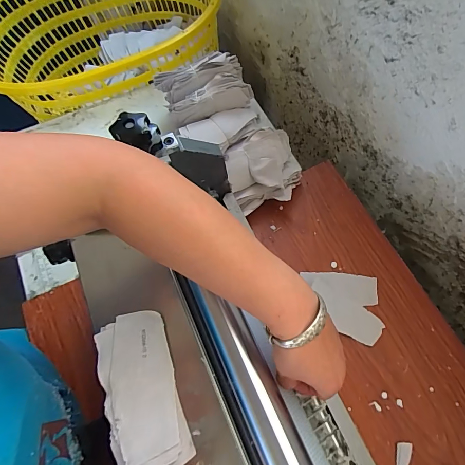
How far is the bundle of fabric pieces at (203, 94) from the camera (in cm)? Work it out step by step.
Edge pixels: (170, 119), (250, 86)
Real span ~ 16.8 cm
Span in pixels = sqrt((250 - 170)**2 + (119 - 86)**2) = 87 px
Focal length ~ 330 px
Depth = focal length * real span / span in pixels = 330 * 16.8 / 87 = 63.7 cm
